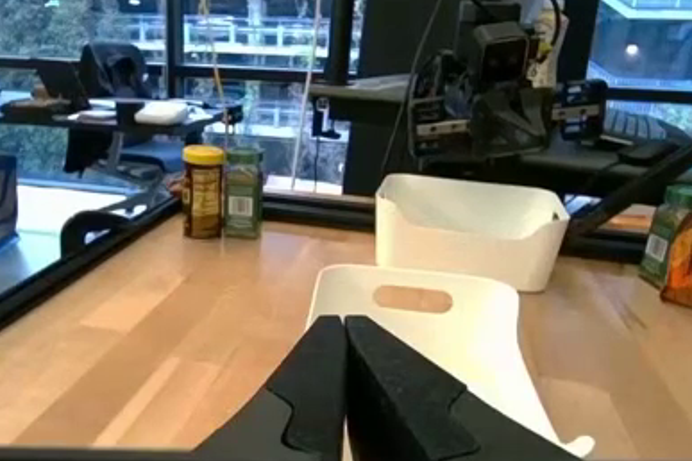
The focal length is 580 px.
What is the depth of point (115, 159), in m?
3.10
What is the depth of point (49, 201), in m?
3.58
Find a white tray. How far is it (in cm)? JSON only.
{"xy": [503, 245], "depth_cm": 56.0}
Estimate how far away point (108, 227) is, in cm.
67.2
